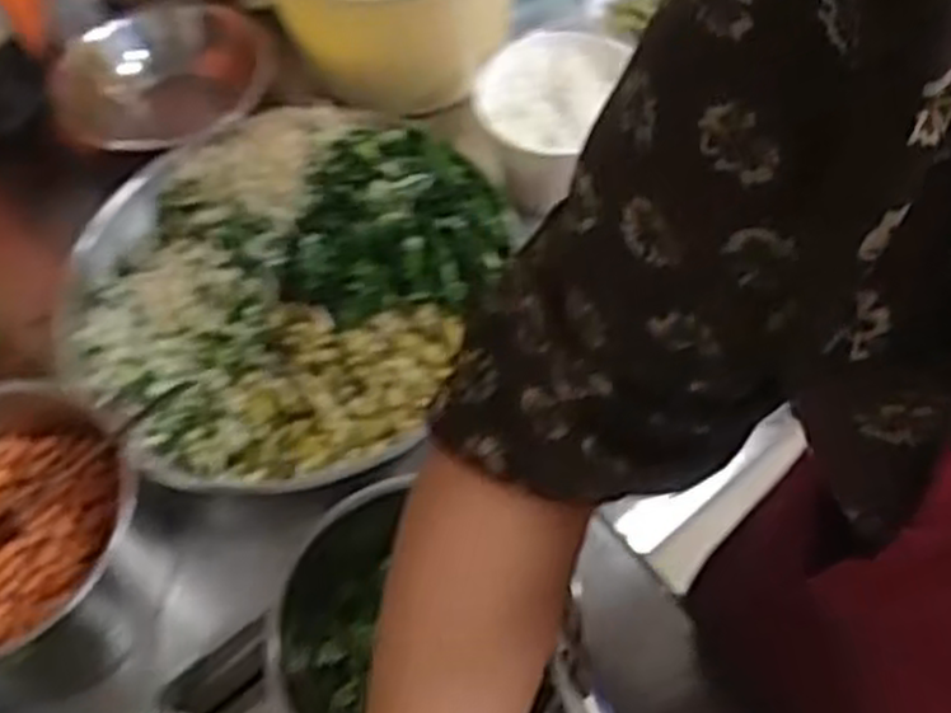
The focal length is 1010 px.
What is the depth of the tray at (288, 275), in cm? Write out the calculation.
Edge pixels: (72, 252), (513, 252)
Physical size: about 29.3 cm
Size in pixels = 513 - 72 = 441 px
Depth = focal length * physical size / size in pixels = 1010 * 29.3 / 441 = 67.1 cm
